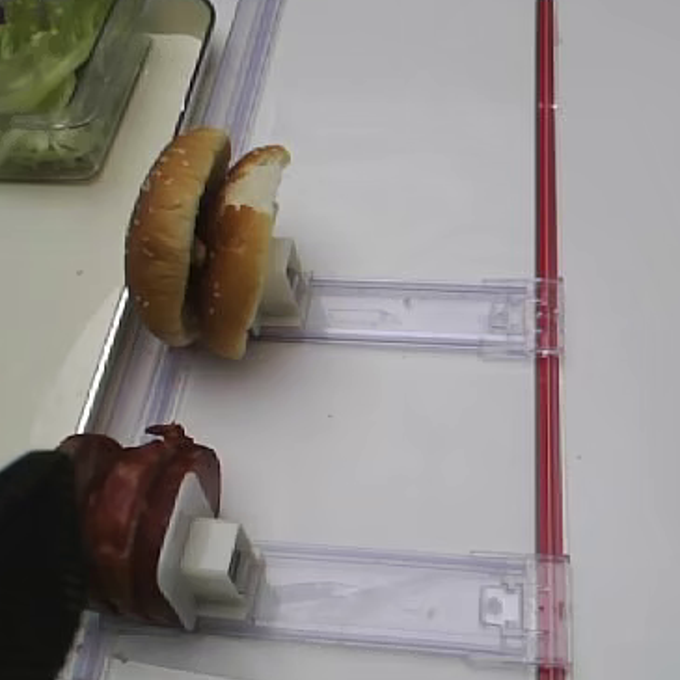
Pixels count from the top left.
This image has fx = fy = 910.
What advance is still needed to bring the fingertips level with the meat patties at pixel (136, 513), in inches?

Approx. 5.8in.

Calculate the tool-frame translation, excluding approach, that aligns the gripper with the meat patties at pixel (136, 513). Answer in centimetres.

8.2cm to the left and 10.8cm down.

